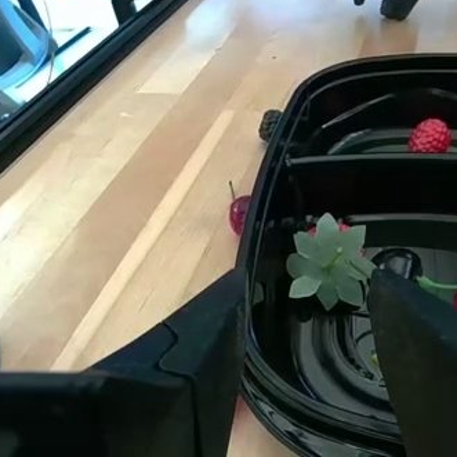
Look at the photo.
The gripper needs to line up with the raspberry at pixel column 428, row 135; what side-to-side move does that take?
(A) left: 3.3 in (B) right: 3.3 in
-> B
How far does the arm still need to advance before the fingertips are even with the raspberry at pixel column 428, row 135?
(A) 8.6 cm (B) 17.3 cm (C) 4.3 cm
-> B
